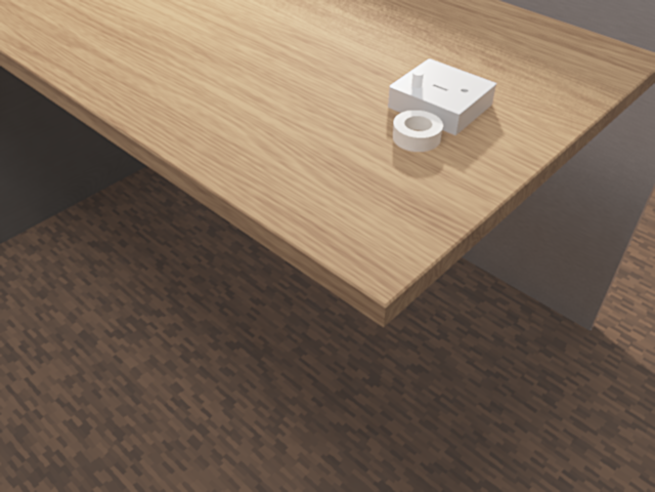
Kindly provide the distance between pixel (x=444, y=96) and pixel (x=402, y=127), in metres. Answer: 0.07 m
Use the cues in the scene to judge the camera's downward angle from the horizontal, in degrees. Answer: 44°
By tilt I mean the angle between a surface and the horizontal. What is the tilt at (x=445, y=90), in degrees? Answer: 2°
